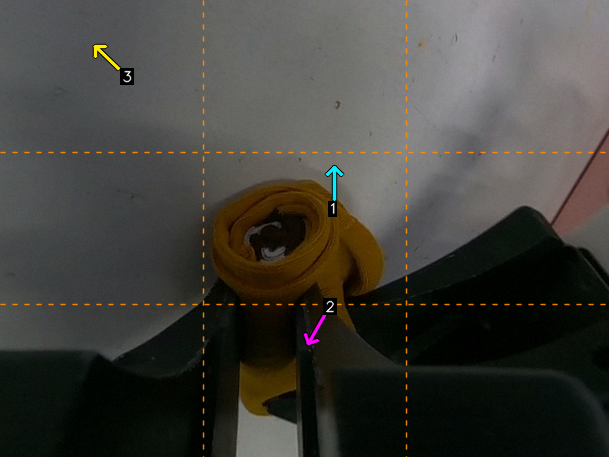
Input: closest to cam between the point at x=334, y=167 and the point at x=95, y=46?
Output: The point at x=95, y=46
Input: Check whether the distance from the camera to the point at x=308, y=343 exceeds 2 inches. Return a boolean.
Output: True
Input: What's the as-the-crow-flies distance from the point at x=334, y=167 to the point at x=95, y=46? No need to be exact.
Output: 4 inches
